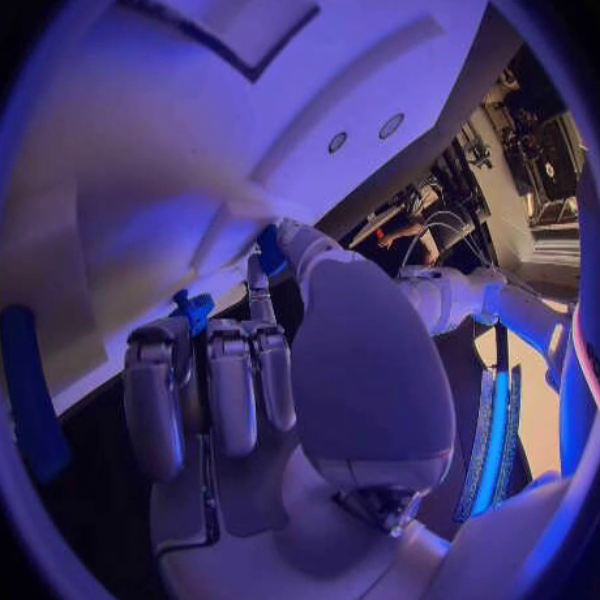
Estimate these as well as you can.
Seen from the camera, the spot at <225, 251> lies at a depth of 111 mm.
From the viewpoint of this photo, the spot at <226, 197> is 79 mm away.
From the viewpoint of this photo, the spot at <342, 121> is 68 mm away.
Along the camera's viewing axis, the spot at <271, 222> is 127 mm out.
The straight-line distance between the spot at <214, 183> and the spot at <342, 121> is 65 mm.
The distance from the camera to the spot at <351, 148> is 96 mm.
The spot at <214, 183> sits 66 mm from the camera.
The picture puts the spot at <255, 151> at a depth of 66 mm.
